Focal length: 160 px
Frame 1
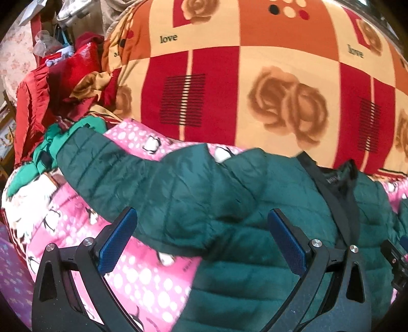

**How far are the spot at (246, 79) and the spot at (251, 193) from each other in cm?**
25.3

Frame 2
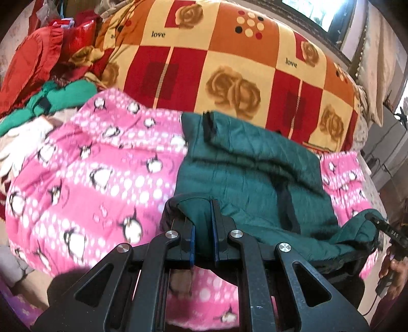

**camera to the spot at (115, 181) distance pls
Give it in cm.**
26.6

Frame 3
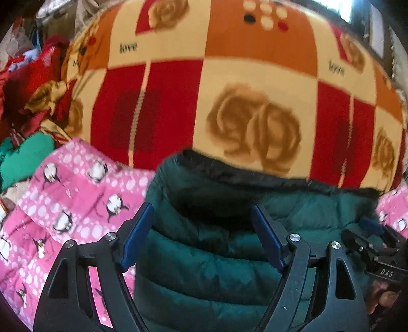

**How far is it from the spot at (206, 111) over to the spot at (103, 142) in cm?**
25.2

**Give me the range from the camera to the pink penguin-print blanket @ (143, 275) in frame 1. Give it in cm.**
17.8

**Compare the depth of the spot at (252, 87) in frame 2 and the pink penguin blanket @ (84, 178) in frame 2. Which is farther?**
spot at (252, 87) in frame 2

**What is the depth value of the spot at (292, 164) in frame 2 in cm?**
33.4

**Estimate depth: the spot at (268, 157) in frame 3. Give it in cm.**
29.5

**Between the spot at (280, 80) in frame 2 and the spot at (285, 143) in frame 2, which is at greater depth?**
spot at (280, 80) in frame 2

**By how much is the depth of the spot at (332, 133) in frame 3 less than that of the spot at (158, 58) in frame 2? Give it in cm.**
18.9

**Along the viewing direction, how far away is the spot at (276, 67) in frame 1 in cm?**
27.4

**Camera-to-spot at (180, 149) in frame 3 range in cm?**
31.0

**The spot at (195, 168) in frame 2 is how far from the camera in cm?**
30.4

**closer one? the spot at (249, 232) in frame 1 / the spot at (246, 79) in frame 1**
spot at (249, 232) in frame 1

